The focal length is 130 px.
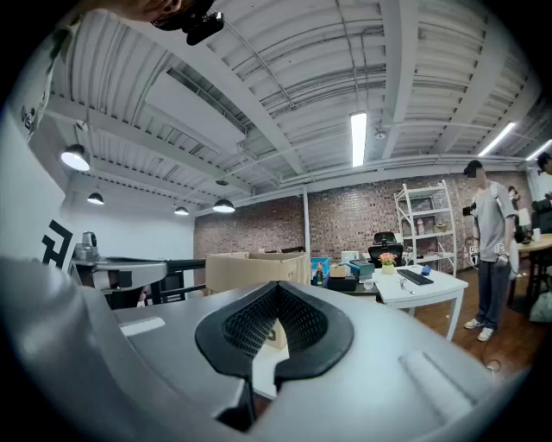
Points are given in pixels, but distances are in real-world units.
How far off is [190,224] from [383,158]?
7.35m

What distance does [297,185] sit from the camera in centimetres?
341.5

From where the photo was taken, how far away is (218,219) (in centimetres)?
497.4

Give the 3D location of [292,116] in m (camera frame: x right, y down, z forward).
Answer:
(0.250, -1.583, 1.733)

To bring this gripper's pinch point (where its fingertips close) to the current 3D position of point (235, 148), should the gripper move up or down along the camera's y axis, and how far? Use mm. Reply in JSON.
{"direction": "up", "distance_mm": 1206}

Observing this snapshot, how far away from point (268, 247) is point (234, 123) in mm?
3083

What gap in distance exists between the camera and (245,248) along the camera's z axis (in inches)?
161.47

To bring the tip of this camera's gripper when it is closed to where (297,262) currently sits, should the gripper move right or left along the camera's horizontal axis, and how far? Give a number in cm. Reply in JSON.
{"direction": "right", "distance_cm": 7.6}

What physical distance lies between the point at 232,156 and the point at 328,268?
2.83 metres

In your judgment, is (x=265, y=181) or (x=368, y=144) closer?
(x=368, y=144)

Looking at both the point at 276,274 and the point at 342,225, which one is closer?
the point at 276,274

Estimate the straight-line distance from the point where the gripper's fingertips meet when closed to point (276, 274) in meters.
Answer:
0.27

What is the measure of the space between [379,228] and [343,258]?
1.95m

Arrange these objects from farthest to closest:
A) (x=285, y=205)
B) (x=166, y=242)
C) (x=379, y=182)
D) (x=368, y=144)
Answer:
(x=166, y=242) > (x=285, y=205) > (x=379, y=182) > (x=368, y=144)

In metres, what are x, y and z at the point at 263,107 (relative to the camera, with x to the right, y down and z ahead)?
(-0.192, -1.579, 1.543)

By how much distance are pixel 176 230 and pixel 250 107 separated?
5.88 meters

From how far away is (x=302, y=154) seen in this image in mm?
2736

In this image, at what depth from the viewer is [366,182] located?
2.69m

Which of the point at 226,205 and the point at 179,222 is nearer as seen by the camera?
the point at 226,205

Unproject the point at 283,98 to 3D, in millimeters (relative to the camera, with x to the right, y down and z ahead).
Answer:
(90, -1636, 1432)

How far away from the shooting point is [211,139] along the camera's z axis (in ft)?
5.62

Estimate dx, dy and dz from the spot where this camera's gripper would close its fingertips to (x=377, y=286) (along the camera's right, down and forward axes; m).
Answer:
(0.726, 0.441, 0.625)

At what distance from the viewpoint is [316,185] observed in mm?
3248

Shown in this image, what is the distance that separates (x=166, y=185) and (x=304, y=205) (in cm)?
435.8

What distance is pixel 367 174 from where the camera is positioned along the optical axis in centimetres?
268.1

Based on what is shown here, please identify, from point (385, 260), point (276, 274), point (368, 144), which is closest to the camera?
point (276, 274)

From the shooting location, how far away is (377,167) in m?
2.30
